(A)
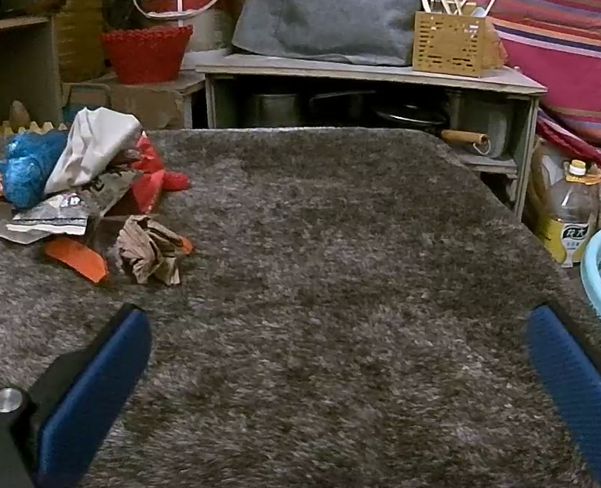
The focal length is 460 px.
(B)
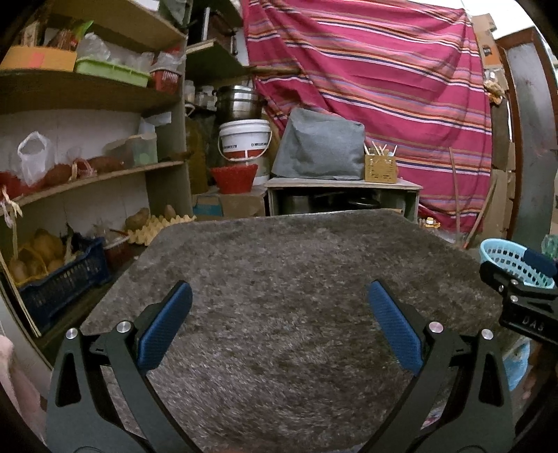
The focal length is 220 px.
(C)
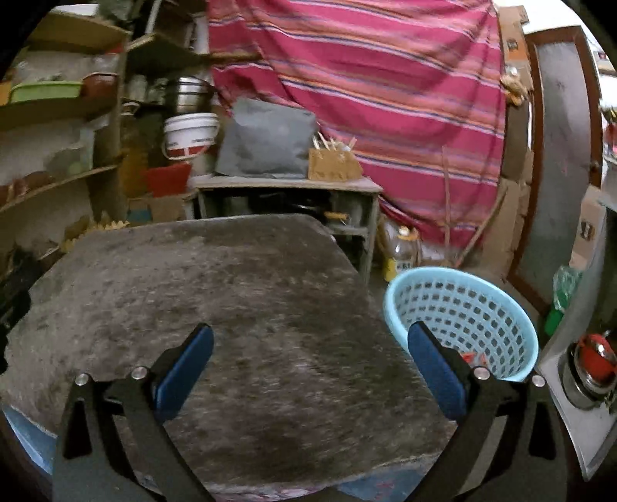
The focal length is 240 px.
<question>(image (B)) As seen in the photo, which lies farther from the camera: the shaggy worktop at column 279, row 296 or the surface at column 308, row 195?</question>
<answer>surface at column 308, row 195</answer>
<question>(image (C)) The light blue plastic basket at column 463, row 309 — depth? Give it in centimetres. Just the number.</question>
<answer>37</answer>
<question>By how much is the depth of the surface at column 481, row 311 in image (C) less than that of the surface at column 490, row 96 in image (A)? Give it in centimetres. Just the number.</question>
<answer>60</answer>
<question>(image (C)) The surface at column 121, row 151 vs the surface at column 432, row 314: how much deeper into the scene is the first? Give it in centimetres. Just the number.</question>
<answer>31</answer>
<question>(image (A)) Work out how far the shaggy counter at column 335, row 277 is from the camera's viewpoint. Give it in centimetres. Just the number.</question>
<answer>34</answer>
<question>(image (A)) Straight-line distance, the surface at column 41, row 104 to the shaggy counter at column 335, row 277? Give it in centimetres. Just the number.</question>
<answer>95</answer>
